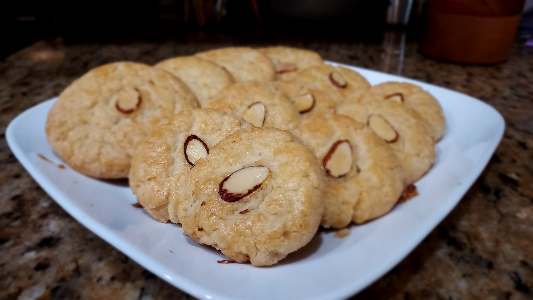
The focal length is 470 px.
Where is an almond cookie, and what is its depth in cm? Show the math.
Pixel: (113, 115)
Opposite edges: (54, 150), (176, 77)
Apparent size = √((176 − 54)² + (150 − 77)²) = 142 px
Actual size ≈ 8.2 cm
Distance from the camera = focal length × actual size / apparent size = 470 × 8.2 / 142 = 27.1 cm
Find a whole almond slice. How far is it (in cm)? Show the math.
Pixel: (242, 182)
Opposite edges: (219, 195), (268, 168)
Apparent size = √((268 − 219)² + (195 − 168)²) = 56 px
Actual size ≈ 2.3 cm
Distance from the camera = focal length × actual size / apparent size = 470 × 2.3 / 56 = 19.3 cm
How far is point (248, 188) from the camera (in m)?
0.193
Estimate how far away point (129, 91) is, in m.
0.276
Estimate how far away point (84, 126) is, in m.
0.271
